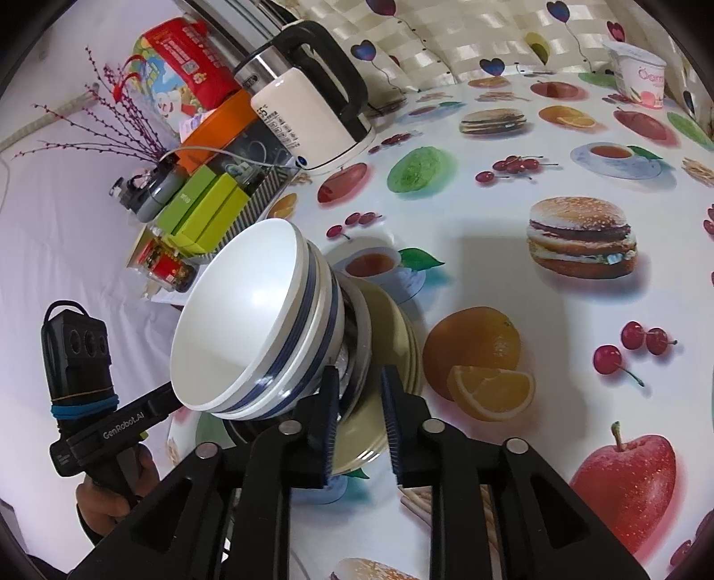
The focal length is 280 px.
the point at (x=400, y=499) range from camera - 14 cm
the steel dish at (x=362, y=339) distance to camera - 13 cm
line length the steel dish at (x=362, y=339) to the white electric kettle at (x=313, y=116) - 36 cm
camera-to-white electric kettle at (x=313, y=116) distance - 33 cm
